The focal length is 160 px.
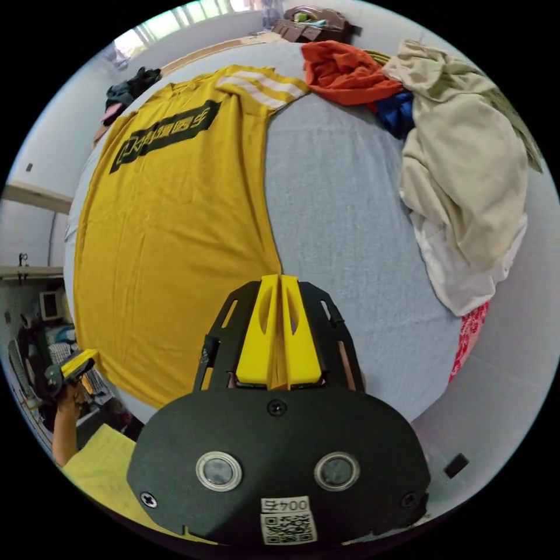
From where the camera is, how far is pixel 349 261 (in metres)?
0.187

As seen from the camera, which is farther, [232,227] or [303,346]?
[232,227]

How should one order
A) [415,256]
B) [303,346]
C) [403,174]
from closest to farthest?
[303,346]
[403,174]
[415,256]

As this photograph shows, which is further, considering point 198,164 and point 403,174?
point 198,164

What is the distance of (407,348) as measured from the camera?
188mm

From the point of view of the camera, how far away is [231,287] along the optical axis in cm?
19.0

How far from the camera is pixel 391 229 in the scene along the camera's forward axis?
0.598 ft

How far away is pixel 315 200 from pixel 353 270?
9.9cm

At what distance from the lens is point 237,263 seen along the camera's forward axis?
0.189m

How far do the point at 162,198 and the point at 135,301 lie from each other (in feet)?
0.556

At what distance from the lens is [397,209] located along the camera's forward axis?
0.180 metres

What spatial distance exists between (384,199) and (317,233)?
4.51 inches

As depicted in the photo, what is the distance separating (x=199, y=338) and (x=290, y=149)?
290 millimetres

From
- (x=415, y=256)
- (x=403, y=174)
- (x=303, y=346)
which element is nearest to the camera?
(x=303, y=346)

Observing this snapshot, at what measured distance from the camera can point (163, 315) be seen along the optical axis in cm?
19.8

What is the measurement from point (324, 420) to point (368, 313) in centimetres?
17.7

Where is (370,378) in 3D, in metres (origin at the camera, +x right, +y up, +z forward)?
(0.129, -0.136, 0.192)

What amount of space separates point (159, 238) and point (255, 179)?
16.1 cm

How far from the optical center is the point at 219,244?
189 millimetres

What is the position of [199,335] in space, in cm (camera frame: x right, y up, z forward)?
(-11.0, -6.9, 19.5)

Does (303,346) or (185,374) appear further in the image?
(185,374)

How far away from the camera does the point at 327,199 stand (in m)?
0.185

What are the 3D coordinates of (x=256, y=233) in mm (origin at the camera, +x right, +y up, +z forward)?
(-29, 60, 185)
